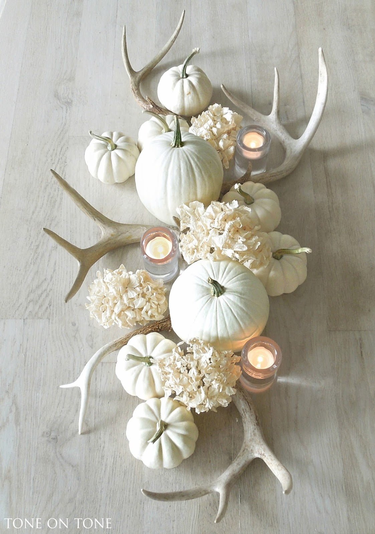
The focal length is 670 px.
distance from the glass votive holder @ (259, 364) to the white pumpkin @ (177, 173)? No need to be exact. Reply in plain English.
Approximately 316 mm.
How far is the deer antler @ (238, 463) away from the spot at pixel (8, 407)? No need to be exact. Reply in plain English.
They're about 371 mm apart.
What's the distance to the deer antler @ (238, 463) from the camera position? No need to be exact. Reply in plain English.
I'd estimate 980 mm.
